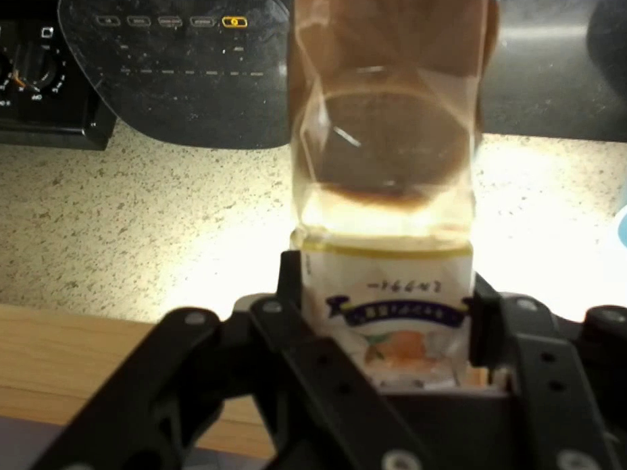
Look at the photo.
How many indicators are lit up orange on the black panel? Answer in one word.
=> One
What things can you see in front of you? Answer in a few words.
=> Clear package with label, black appliances, speckled countertop, wooden edge
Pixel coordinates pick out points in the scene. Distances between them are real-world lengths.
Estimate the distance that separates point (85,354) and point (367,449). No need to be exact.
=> 283 millimetres
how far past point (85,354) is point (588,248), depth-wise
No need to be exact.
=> 310 millimetres
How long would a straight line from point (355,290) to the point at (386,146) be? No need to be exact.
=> 40 millimetres
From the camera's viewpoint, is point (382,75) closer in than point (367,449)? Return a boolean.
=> False
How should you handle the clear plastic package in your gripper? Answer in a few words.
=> Grip gently, avoid crushing it
